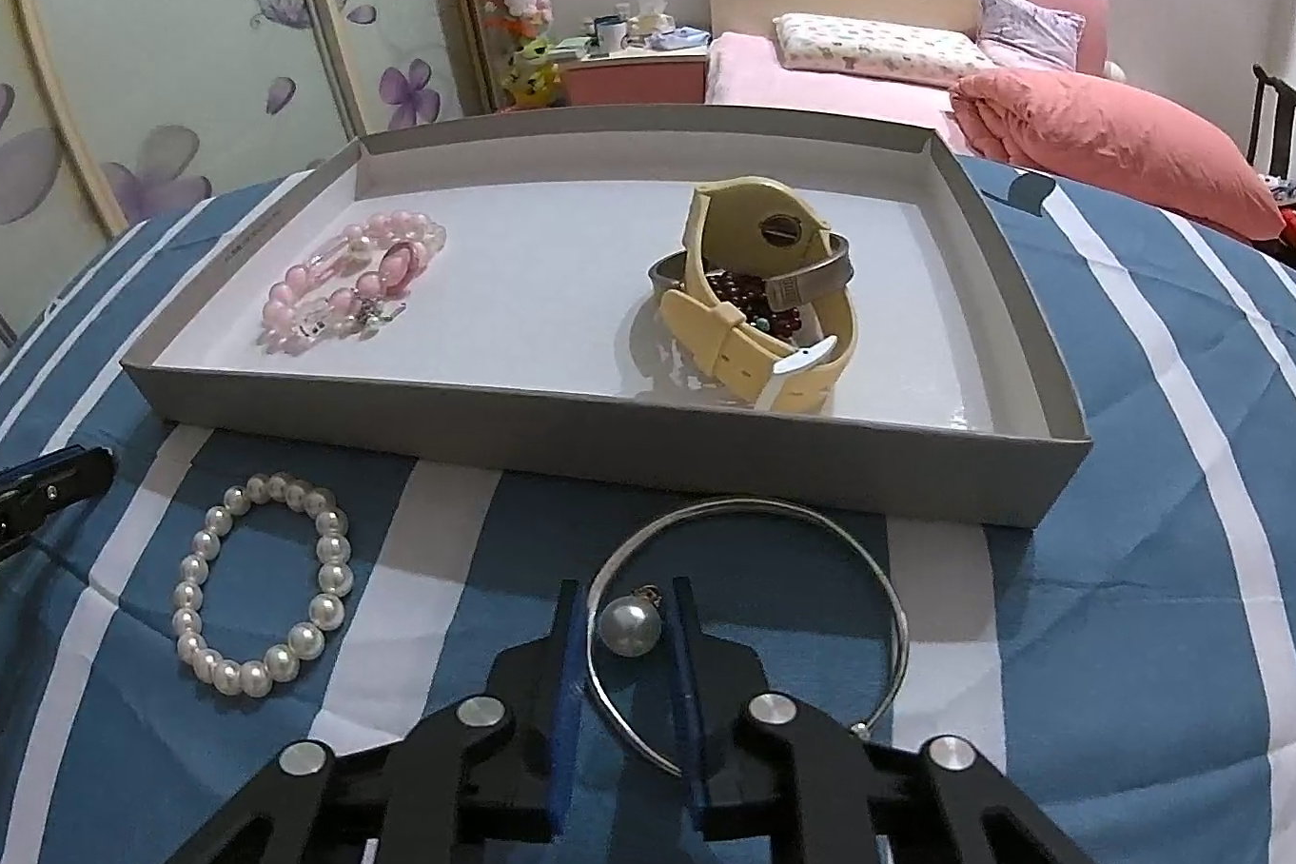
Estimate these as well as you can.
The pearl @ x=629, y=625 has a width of 13 millimetres.
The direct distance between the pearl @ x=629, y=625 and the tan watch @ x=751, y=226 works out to 132 millimetres.
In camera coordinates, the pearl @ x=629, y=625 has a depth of 118 millimetres.
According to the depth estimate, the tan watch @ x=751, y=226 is 179 millimetres from the camera.
